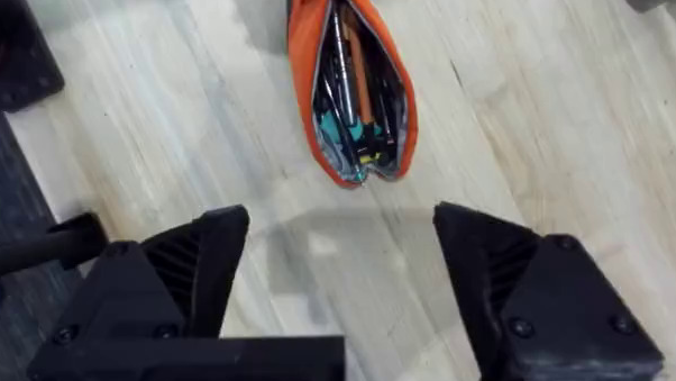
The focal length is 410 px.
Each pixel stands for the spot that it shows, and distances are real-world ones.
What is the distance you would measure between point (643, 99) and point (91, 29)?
0.59m

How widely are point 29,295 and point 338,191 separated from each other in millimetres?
1239

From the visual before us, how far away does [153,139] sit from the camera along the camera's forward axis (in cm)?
43.1

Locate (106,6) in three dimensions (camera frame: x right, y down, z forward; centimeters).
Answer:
(-24.2, -19.3, 42.6)

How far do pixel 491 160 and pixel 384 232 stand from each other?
5.40 inches

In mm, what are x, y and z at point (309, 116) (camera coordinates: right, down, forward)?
(-24, -62, 341)

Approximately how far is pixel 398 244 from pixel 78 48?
39.3cm

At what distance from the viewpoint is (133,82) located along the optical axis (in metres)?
0.43

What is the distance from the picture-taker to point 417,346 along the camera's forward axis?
0.44 metres

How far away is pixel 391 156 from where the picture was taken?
39.0 cm

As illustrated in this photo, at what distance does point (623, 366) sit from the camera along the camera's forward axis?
97 mm

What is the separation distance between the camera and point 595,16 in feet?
1.43

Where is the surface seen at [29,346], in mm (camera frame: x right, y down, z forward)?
(-915, 464, 1222)

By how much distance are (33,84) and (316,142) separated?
307mm

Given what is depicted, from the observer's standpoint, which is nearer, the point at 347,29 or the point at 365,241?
the point at 347,29

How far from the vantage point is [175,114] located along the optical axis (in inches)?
16.94

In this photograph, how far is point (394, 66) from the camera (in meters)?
0.33

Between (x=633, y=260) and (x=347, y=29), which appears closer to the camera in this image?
(x=347, y=29)

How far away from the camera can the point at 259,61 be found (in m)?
0.43

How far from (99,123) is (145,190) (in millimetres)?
85
